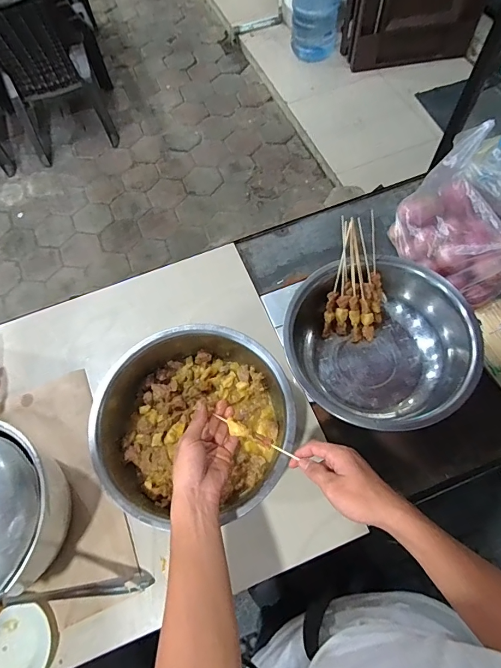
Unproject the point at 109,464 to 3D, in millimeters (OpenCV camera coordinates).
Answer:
(-206, 190, 576)

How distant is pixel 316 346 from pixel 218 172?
5.649 ft

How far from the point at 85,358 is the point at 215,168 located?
5.660 feet

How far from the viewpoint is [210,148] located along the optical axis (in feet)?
7.325

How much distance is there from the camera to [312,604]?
50.0 centimetres

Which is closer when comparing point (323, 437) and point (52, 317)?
point (323, 437)

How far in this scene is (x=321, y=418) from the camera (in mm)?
684

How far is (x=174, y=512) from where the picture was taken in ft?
1.504

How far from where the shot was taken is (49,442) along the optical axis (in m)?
0.688

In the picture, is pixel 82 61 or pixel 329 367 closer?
pixel 329 367

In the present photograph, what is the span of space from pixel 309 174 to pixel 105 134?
1.215 metres

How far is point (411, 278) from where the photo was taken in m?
0.678

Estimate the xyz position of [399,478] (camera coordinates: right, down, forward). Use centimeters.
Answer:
(24.4, 23.7, 64.7)

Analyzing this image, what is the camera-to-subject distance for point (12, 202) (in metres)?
2.183

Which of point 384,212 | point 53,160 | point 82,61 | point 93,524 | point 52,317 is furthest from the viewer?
point 53,160

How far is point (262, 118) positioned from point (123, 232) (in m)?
1.043

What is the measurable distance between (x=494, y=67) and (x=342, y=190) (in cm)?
120.1

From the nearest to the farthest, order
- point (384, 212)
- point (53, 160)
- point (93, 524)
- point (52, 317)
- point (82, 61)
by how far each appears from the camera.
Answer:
point (93, 524) < point (52, 317) < point (384, 212) < point (82, 61) < point (53, 160)

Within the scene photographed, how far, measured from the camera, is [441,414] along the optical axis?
56.4 centimetres

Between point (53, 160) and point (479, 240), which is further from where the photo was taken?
point (53, 160)

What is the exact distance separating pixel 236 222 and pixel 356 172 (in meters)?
0.626

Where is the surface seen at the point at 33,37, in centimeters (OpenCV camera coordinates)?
(-93.5, -127.8, 170.4)

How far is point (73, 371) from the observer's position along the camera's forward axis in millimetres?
743
